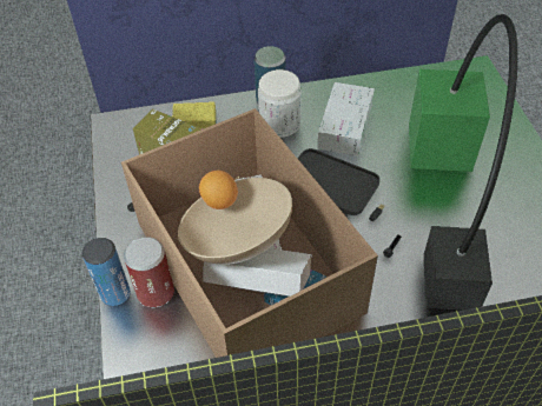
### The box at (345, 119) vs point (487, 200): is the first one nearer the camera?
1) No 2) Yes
1

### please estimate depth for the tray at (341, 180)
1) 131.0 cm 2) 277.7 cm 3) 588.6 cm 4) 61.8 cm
1

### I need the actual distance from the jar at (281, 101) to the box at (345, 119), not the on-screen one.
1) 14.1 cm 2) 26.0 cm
1

